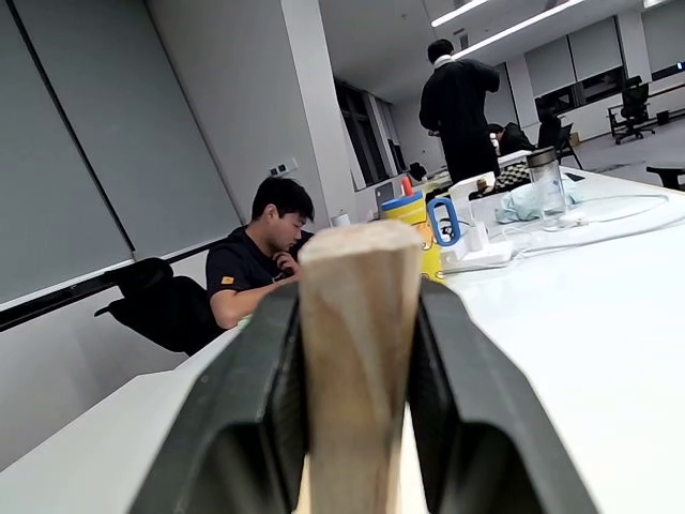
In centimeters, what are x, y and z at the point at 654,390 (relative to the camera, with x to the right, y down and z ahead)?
(26.4, 10.2, 27.7)

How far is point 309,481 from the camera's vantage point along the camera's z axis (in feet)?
0.260

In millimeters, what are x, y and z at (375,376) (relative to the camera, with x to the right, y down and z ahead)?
(6, 22, 68)

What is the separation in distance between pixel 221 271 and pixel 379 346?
3.485ft

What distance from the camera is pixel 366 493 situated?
0.079 metres

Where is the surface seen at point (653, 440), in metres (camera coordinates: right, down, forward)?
(0.227, 0.125, 0.238)

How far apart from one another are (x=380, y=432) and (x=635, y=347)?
15.30 inches

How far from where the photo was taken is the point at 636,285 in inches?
17.22

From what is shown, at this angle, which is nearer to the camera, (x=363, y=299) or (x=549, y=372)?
(x=363, y=299)

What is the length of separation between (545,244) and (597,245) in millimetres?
100

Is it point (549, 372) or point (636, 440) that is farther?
point (549, 372)

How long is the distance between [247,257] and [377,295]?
1.147 metres

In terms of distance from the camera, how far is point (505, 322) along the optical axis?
1.519 feet

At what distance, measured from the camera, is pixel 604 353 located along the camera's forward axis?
0.340 meters

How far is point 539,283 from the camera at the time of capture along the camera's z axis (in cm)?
54.4

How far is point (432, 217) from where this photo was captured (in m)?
0.629

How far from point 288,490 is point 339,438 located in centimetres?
1.6

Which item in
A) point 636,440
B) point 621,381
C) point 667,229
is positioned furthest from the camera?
point 667,229

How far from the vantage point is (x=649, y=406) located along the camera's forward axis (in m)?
0.266

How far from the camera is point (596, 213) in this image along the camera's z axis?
2.527 feet

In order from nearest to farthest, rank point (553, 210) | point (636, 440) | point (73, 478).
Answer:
point (636, 440) → point (73, 478) → point (553, 210)

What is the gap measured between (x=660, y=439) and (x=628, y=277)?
303 millimetres

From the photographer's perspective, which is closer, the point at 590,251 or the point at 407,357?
the point at 407,357
